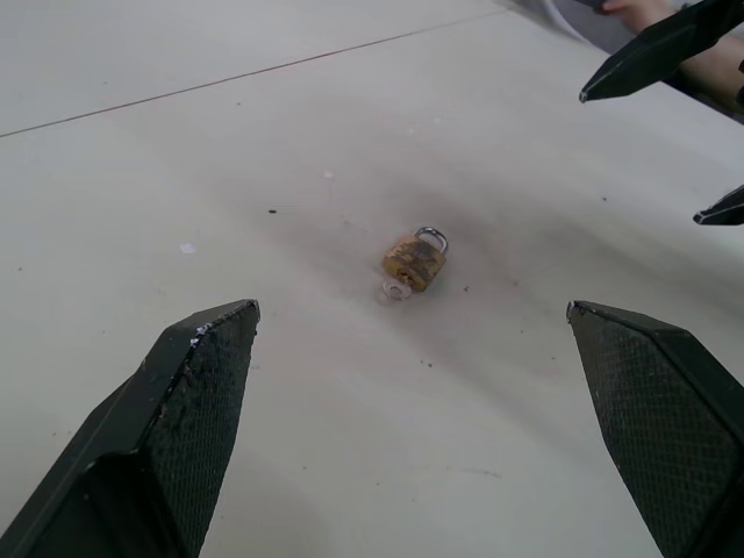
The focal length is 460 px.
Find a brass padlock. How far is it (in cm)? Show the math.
Position in the image: (414, 260)
Opposite edges: (399, 242), (438, 271)
Size in the image = √((438 - 399)² + (271 - 242)²) = 49 px
True size ≈ 2.2 cm
Depth = focal length × true size / size in the image = 460 × 2.2 / 49 = 20.7 cm
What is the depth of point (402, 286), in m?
0.21
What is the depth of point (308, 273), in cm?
19.6
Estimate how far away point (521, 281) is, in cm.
23.2
